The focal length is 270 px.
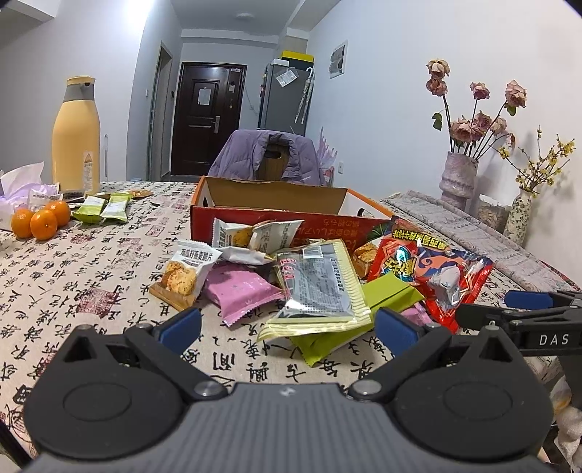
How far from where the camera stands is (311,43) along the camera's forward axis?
294.3 centimetres

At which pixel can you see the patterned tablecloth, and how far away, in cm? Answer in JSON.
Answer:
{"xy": [91, 277], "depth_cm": 26.3}

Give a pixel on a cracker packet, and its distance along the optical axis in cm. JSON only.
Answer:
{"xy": [186, 273], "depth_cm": 26.4}

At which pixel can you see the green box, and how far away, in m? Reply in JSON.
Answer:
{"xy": [386, 295], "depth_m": 0.253}

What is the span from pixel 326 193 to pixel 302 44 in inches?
148.40

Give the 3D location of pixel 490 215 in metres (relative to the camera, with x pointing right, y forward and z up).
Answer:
(0.655, 0.699, 0.086)

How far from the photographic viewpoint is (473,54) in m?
0.748

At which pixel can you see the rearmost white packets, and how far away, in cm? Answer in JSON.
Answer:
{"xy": [255, 237], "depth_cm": 33.1}

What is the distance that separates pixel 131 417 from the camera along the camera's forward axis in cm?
4.2

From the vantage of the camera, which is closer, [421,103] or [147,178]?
[421,103]

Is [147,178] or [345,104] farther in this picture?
[147,178]

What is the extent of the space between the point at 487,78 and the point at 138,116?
3.190m

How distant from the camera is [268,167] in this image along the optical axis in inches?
54.14

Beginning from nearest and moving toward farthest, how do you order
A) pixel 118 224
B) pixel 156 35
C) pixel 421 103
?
pixel 118 224 → pixel 421 103 → pixel 156 35

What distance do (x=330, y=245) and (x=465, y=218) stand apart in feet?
2.256

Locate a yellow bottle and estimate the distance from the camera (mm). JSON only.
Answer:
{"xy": [76, 135], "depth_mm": 458}

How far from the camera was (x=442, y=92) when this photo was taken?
68.1cm

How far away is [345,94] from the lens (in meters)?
2.041

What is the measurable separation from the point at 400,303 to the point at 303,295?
10.7 cm

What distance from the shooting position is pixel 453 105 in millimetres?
937

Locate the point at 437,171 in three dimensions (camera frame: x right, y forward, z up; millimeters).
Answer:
(691, 1095, 330)

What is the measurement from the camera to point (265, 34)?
143.59 inches

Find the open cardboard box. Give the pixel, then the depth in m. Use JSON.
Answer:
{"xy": [269, 198], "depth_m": 0.587}
